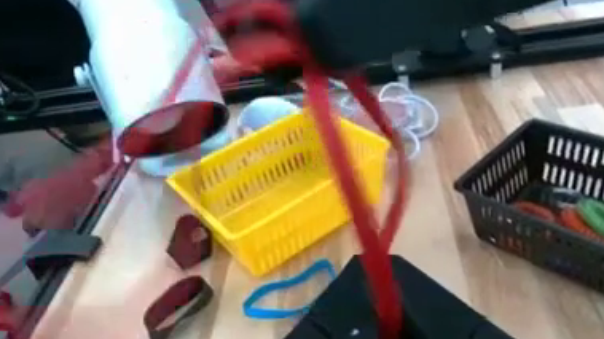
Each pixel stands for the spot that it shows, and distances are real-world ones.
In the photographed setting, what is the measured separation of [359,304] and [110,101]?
465mm

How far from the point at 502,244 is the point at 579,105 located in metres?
0.242

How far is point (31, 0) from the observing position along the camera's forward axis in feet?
2.334

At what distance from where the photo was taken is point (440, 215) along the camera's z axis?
421 millimetres

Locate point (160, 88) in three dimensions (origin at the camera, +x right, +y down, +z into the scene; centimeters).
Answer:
(-13.0, -7.4, 48.5)

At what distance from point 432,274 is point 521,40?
39.6 cm

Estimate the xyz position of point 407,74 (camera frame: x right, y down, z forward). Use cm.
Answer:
(12.7, -11.4, 61.9)

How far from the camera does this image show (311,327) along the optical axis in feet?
0.230

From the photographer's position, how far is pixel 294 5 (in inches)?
3.28

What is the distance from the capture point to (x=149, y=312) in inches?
14.31

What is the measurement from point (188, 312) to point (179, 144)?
22.3 cm

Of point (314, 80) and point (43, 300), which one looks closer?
point (314, 80)

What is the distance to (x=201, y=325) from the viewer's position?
0.369m

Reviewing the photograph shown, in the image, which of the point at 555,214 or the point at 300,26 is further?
the point at 555,214

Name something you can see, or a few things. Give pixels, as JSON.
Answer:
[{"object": "red rubber band", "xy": [352, 201]}]

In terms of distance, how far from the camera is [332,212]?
1.365 feet

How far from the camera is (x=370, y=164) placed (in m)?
0.411

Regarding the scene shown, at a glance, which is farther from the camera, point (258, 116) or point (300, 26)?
point (258, 116)
